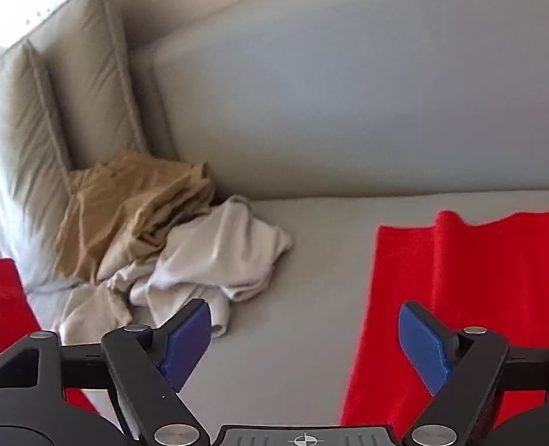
In this image, which is closer: the surface at (x=243, y=105) or the surface at (x=436, y=98)? the surface at (x=436, y=98)
Next, the distance between the surface at (x=181, y=219) and the surface at (x=237, y=112). I need it in cm. A rough figure will do. approximately 17 cm
From this vantage point, how far off is the surface at (x=181, y=219), in cm? A rough figure will do. approximately 62 cm
Need depth of the surface at (x=237, y=112) from the camera. I need it in cm. A rough figure will do. approximately 62 cm
From the camera's point of view, is the surface at (x=403, y=167) or the surface at (x=107, y=263) farther away? the surface at (x=107, y=263)
